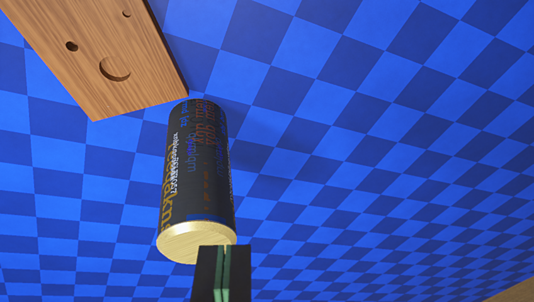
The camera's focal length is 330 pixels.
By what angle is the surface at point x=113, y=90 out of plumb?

90 deg.

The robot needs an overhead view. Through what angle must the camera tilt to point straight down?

47 deg.

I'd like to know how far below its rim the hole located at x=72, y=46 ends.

1.0 cm.

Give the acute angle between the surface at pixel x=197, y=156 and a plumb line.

0 deg.

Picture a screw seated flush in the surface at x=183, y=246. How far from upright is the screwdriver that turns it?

0 deg.

